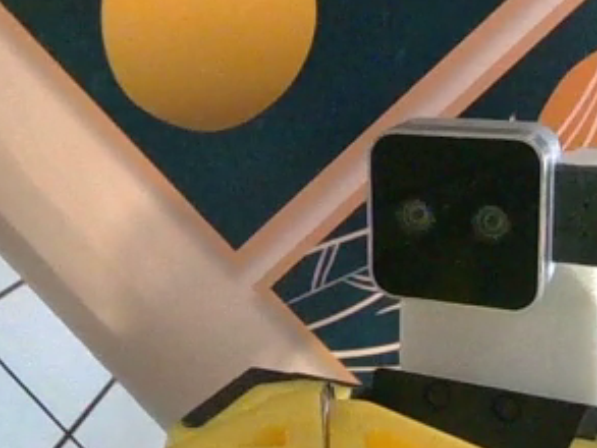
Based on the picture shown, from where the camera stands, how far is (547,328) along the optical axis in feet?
0.62

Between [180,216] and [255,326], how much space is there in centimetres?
11.3

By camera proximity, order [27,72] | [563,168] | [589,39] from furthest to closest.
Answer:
[27,72]
[589,39]
[563,168]

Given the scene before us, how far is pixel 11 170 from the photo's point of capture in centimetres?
68.8

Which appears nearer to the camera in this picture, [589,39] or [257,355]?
[589,39]

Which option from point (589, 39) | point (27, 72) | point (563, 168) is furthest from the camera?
point (27, 72)

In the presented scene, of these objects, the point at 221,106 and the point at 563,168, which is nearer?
the point at 563,168

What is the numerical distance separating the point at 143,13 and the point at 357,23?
17.6cm

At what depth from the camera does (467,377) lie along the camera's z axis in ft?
0.65

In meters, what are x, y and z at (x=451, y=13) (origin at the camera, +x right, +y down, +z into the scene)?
(0.122, -0.168, 0.629)

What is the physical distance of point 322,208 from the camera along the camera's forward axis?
0.67 meters

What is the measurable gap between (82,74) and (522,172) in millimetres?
550

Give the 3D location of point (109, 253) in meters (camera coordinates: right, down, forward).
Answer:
(-0.161, 0.024, 0.695)

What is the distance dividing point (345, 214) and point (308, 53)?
136mm

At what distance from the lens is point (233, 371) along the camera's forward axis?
27.93 inches

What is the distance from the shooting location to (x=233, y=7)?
0.64m

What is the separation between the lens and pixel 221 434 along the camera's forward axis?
84 millimetres

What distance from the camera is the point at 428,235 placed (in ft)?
0.63

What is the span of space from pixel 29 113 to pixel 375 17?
301mm

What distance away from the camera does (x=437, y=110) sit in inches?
25.42

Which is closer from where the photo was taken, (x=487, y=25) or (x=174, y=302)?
(x=487, y=25)

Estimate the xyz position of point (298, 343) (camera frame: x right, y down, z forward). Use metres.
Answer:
(0.000, 0.100, 0.696)

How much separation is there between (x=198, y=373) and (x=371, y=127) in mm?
259
